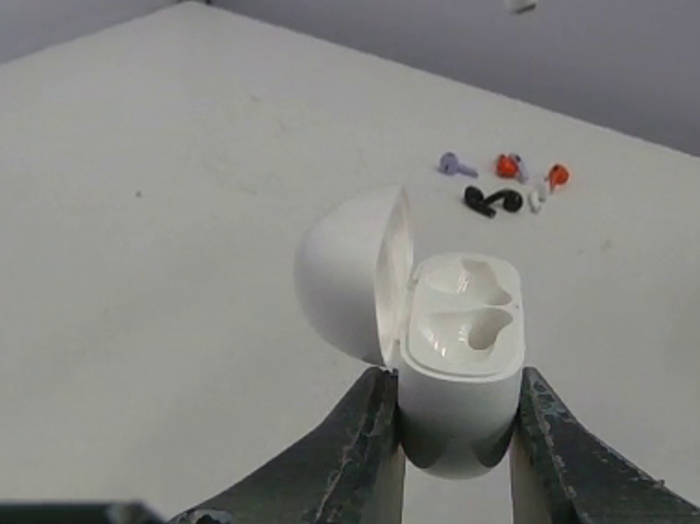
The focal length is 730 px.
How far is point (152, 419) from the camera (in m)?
0.352
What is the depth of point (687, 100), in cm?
70.0
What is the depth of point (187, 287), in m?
0.429
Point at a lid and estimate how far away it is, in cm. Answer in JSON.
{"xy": [352, 271], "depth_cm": 11.3}
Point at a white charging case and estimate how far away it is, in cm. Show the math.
Pixel: (439, 323)
Edge pixels: (344, 201), (510, 428)
Size in pixels = sqrt((510 - 344)^2 + (428 - 201)^2) = 281 px
Physical size: about 4.7 cm
Distance from the camera = focal length * physical size / size in pixels = 730 * 4.7 / 281 = 12.2 cm
